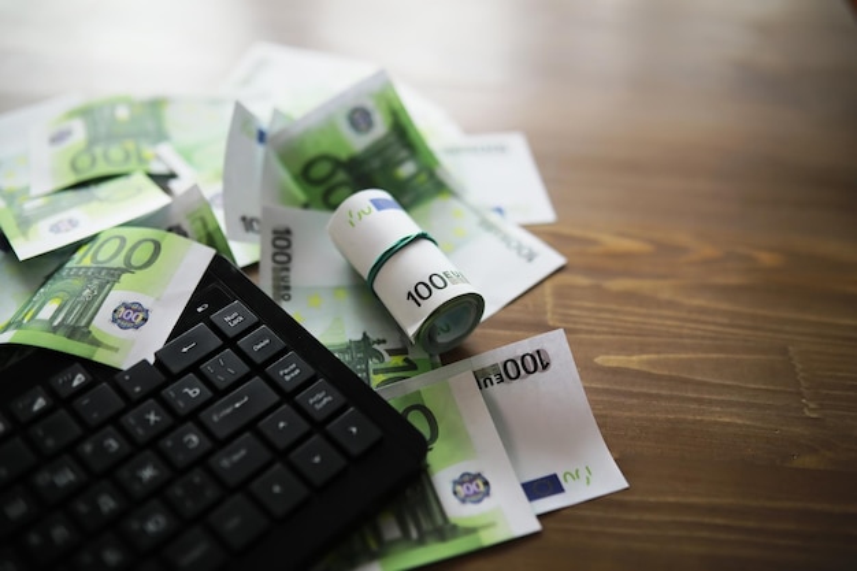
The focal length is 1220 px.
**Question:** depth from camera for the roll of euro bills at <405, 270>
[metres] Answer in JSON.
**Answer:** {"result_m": 0.518}

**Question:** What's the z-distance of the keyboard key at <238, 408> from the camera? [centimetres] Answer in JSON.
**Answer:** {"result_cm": 46.2}

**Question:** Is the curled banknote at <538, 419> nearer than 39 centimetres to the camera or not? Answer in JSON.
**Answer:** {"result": false}

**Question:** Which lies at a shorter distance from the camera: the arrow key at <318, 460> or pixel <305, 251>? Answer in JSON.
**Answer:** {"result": "arrow key at <318, 460>"}

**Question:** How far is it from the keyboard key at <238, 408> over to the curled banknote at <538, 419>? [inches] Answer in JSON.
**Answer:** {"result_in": 4.8}

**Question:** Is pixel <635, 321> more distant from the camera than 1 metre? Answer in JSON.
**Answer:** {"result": false}

